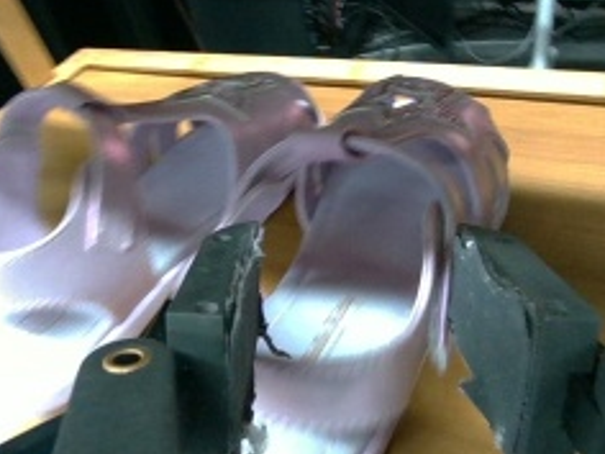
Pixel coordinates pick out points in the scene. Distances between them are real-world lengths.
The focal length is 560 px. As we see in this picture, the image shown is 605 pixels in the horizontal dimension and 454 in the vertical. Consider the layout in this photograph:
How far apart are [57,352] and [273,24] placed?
1622mm

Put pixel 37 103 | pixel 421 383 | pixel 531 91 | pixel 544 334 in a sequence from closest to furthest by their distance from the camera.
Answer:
pixel 544 334
pixel 421 383
pixel 37 103
pixel 531 91

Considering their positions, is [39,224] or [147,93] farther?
[147,93]

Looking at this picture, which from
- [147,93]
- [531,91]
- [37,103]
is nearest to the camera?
[37,103]

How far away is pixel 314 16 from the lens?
6.170ft

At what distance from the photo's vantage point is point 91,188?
0.17m

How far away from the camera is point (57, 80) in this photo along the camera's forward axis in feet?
1.19

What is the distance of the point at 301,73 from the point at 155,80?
96mm

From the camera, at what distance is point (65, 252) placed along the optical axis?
15.9 cm

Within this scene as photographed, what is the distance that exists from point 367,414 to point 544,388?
0.07 metres

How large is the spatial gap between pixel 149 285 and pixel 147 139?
53 mm

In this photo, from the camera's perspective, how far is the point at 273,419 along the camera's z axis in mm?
136

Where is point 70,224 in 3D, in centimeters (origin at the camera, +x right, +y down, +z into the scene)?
(-6.6, -0.1, 15.9)

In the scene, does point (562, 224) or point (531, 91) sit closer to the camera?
point (562, 224)

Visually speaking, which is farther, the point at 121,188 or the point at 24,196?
the point at 24,196

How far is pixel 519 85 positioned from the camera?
257 millimetres

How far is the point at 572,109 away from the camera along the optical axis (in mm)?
243

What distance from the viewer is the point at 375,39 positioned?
6.827ft

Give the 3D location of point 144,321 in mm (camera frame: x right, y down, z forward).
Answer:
(-51, 31, 180)

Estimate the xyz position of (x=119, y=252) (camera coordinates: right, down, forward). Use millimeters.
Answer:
(-56, 8, 172)

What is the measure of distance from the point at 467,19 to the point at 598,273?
83.58 inches

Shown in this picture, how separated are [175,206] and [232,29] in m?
1.62

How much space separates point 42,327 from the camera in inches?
7.11
